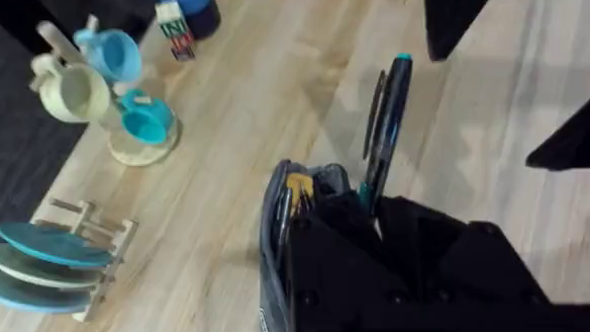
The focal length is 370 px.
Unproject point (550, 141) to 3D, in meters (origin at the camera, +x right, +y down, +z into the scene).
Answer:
(0.144, -0.014, 0.214)

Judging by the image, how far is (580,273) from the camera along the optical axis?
42.7 centimetres

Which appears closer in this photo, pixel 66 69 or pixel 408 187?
pixel 66 69

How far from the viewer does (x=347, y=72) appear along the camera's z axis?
1.743 feet

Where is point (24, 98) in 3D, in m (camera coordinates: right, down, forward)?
(-1.191, -0.296, 1.583)

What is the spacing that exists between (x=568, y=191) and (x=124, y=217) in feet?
1.82

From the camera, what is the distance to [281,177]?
1.330 ft

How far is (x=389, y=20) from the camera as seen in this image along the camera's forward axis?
0.56m

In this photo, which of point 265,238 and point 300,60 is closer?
point 265,238

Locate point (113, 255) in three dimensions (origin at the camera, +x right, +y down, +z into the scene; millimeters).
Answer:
(-222, 109, 439)

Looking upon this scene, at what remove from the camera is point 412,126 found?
0.50 meters

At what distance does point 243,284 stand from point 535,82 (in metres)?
0.47

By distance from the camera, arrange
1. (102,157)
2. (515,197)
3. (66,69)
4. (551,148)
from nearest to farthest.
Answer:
(551,148) → (66,69) → (515,197) → (102,157)

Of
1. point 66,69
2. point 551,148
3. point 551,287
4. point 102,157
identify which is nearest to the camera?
point 551,148

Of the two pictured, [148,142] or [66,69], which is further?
[148,142]

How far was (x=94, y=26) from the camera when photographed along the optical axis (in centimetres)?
38.9

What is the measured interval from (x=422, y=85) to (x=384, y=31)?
10.3 cm

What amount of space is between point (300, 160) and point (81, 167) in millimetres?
304

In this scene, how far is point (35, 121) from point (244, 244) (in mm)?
1542

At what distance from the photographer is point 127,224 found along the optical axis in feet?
1.48

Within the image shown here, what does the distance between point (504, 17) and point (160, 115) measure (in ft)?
1.65

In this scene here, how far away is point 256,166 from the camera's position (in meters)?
0.49

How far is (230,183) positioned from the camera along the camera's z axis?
48.2cm
